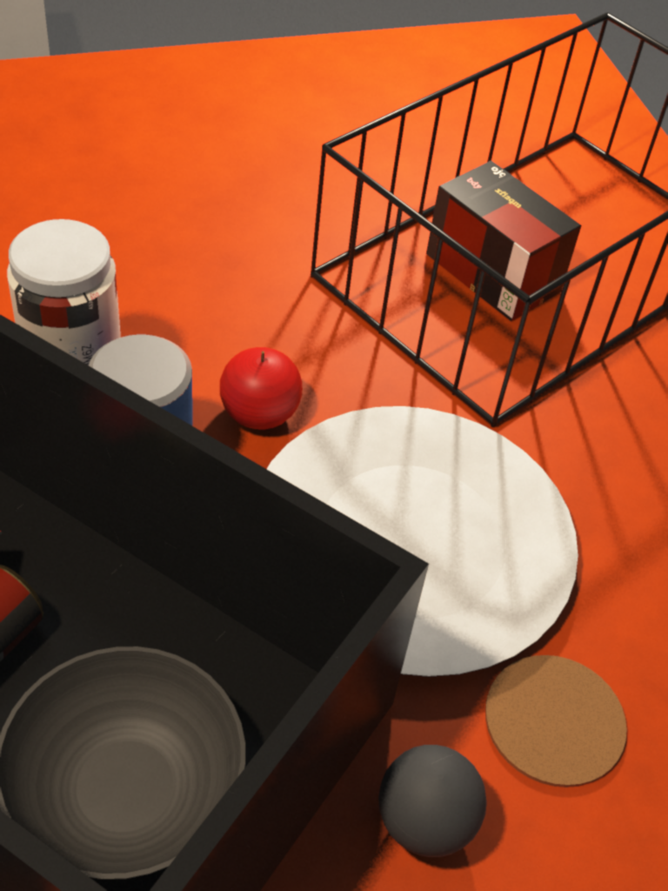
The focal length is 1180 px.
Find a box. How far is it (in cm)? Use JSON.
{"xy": [503, 236], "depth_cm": 101.8}
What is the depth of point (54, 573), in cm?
84.8
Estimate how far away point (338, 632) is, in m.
0.762
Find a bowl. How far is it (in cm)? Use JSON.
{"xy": [119, 759], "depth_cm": 75.7}
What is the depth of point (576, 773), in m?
0.781
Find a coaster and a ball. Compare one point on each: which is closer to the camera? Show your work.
Coaster: at (555, 720), depth: about 80.5 cm
Ball: at (432, 800), depth: about 69.8 cm
Compare the depths: 69.8 < 80.5
Closer: ball
